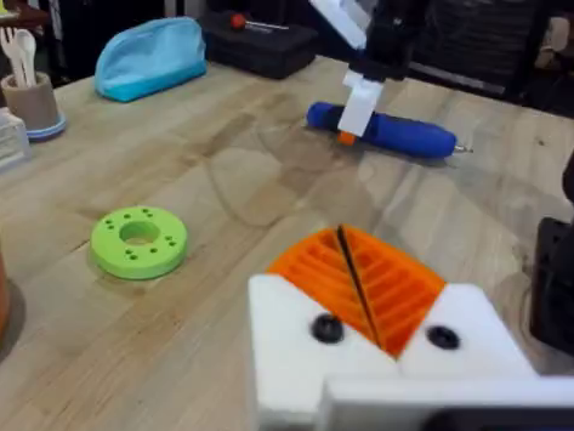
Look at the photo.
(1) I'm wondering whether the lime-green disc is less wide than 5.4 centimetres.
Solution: No.
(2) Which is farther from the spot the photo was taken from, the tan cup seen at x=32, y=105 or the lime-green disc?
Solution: tan cup
